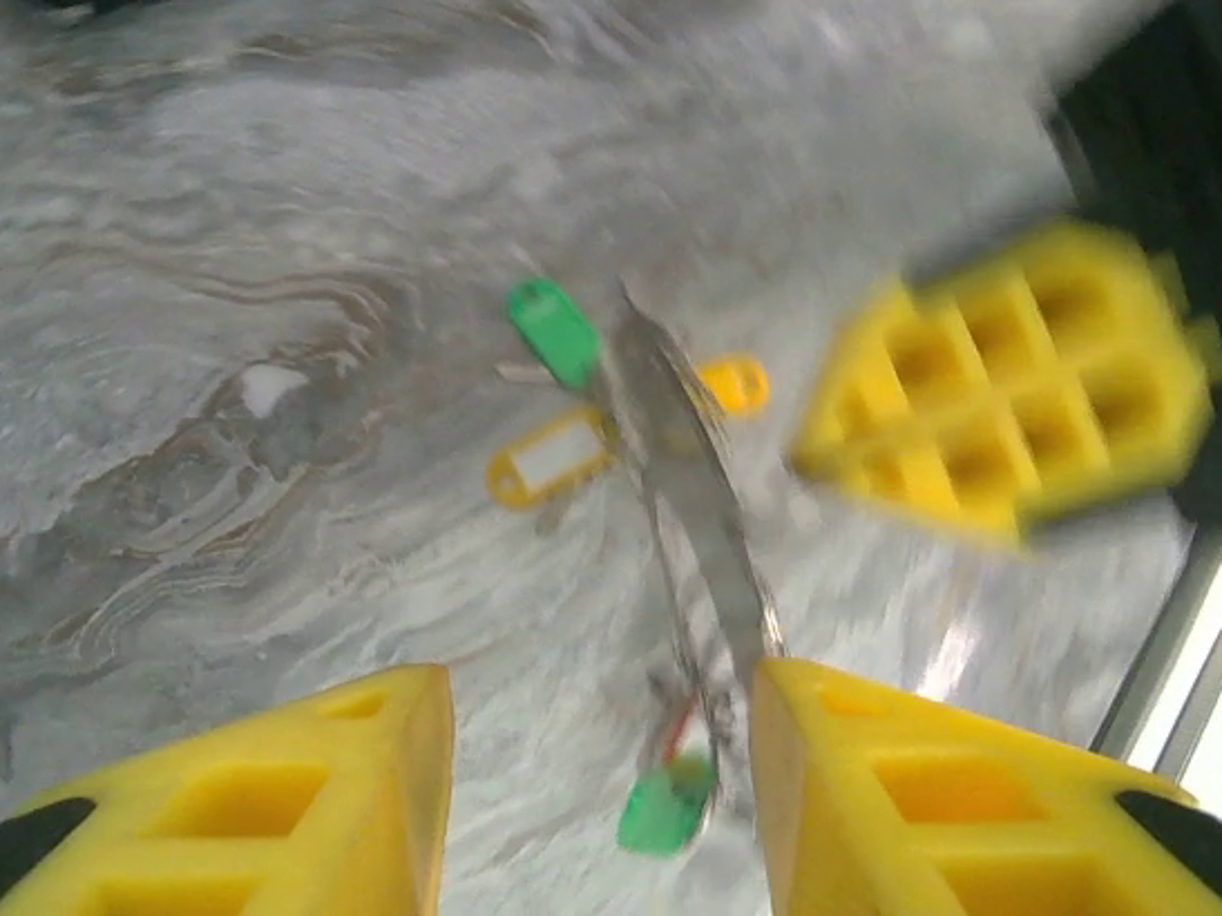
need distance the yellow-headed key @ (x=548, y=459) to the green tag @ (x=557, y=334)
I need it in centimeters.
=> ~5 centimeters.
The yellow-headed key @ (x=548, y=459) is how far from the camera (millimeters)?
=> ~307 millimeters.
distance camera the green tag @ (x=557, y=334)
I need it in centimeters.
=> ~32 centimeters.
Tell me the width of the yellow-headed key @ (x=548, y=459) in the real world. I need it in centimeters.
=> ~2 centimeters.
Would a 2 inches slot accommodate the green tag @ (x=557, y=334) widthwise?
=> Yes.
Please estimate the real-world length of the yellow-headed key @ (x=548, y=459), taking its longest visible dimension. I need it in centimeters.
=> ~5 centimeters.
